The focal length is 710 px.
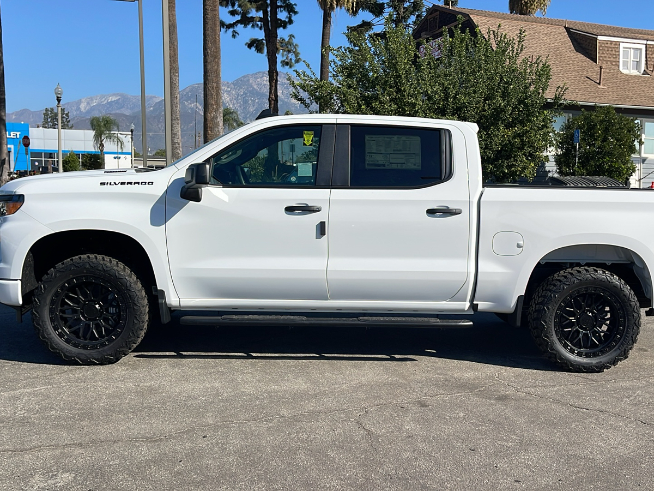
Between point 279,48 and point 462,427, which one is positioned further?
point 279,48

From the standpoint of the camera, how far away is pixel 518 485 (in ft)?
11.8

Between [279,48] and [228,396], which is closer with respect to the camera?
[228,396]

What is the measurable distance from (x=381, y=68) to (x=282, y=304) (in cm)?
1191

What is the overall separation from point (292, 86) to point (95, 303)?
40.6ft

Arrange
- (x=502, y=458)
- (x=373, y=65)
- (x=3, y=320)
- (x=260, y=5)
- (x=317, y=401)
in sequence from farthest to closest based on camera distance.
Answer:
(x=260, y=5), (x=373, y=65), (x=3, y=320), (x=317, y=401), (x=502, y=458)

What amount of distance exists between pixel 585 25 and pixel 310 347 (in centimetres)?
3188

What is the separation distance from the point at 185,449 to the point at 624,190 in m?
3.79

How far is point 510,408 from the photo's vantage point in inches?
186

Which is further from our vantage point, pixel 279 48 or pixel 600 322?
pixel 279 48

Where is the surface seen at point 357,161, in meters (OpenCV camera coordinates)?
(0.24, -0.67, 5.59)

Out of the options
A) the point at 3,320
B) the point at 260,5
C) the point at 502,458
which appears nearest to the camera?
the point at 502,458

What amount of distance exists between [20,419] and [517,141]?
14330mm

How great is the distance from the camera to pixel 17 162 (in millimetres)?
73292

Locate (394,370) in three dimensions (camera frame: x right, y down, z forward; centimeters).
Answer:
(54, 99, 562)

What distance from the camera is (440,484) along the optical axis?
11.8 ft

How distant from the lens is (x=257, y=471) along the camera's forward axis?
3749 mm

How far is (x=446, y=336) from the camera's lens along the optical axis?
22.3 ft

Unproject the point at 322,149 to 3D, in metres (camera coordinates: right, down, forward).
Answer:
(-0.04, -0.76, 5.62)

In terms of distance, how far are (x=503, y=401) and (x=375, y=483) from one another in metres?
1.60

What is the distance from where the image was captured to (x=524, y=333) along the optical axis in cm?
696

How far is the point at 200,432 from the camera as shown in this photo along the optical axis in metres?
4.28

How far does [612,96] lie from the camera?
29665 mm
